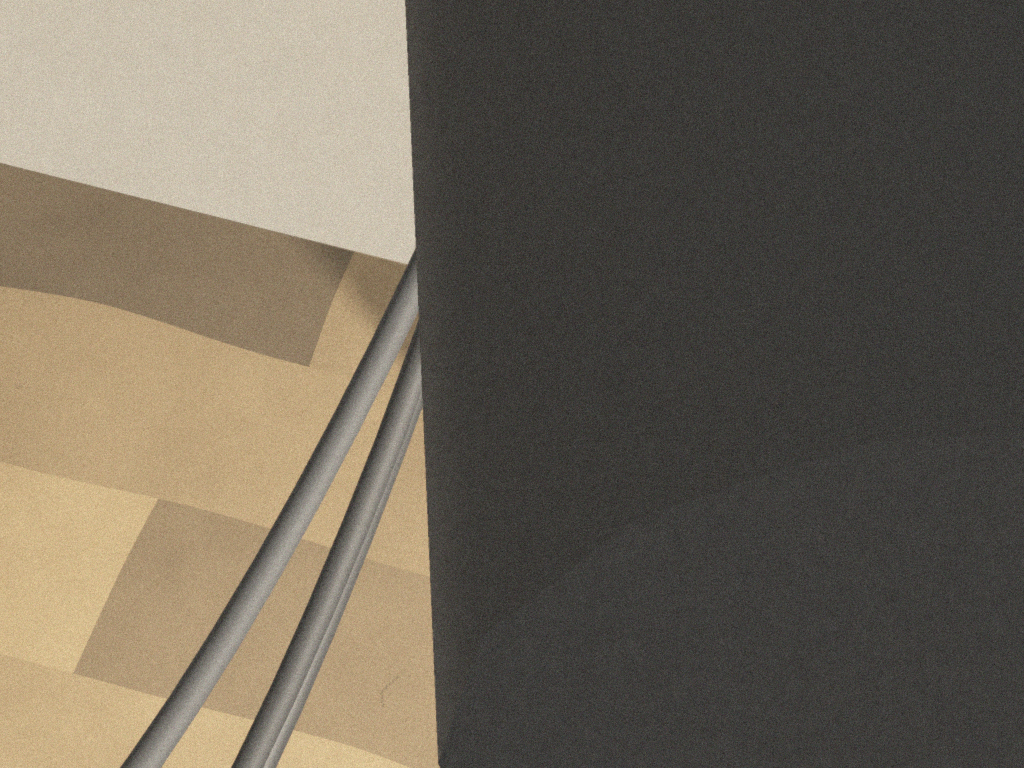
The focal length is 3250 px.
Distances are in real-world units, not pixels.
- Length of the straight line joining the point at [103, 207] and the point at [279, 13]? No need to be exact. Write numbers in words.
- One hundred eleven centimetres
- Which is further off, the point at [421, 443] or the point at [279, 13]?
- The point at [279, 13]
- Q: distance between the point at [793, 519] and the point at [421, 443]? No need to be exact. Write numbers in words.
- Sixty-eight centimetres
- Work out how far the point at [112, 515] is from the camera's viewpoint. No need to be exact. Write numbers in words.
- Ninety-two centimetres
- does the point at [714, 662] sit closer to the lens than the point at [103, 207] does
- Yes
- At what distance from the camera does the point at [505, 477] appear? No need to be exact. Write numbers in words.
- Twenty-seven centimetres
